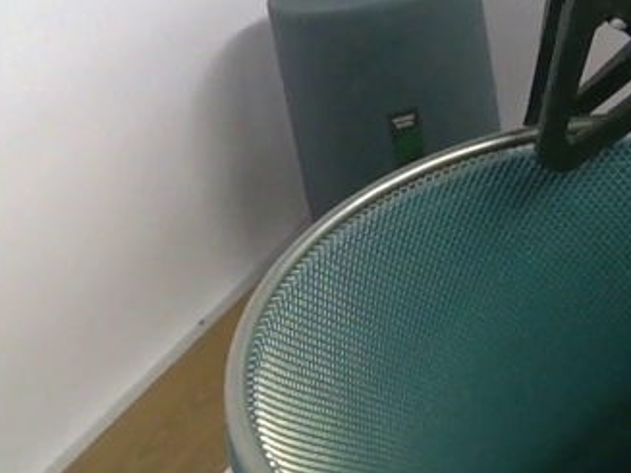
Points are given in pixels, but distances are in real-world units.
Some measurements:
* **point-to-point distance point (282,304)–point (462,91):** 43.5cm
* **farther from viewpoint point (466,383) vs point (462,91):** Point (462,91)
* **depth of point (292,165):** 91.1cm
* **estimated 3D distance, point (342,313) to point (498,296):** 8.2cm
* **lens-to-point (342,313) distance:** 32.1cm
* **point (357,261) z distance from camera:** 32.8cm
